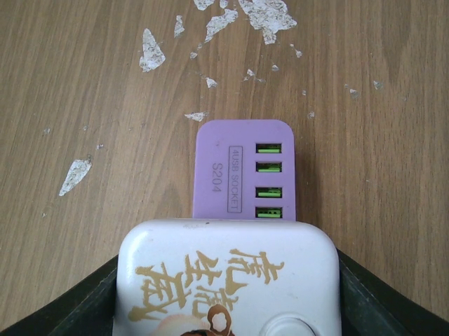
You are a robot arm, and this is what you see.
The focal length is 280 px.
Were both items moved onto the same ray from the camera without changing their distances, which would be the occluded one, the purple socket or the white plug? the purple socket
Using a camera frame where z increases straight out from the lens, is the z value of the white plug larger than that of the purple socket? no
